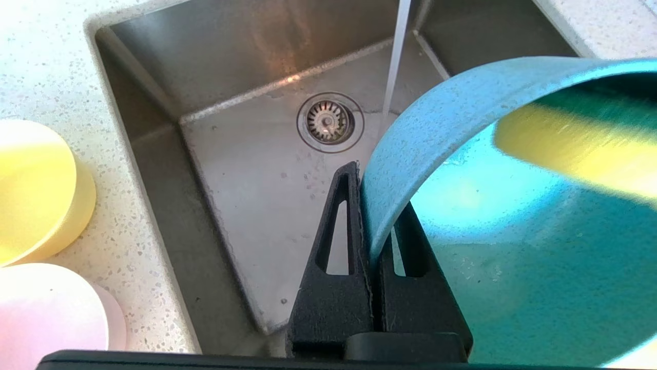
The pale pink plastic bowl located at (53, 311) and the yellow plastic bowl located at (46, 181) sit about 0.12 m from each other.
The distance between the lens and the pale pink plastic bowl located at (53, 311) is 0.26 m.
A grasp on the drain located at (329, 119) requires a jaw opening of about 0.12 m.
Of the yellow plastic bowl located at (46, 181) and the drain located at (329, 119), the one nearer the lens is the yellow plastic bowl.
